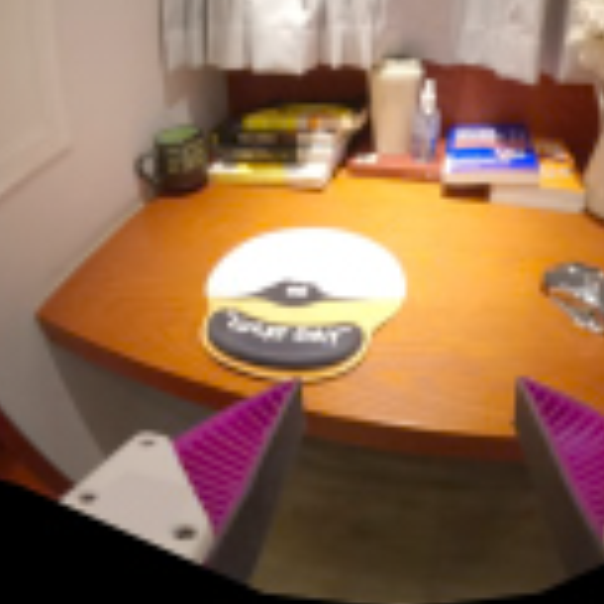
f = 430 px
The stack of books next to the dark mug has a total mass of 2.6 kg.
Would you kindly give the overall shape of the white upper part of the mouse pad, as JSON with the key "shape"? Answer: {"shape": "rounded"}
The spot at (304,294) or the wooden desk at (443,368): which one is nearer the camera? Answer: The closer one is the wooden desk.
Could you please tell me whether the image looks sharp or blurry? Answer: The image looks rather blurry, with soft edges and little fine detail.
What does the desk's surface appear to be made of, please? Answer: Wood or wood veneer
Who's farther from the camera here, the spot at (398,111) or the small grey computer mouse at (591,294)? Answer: That would be the spot at (398,111).
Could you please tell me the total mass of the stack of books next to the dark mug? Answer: 2.6 kg
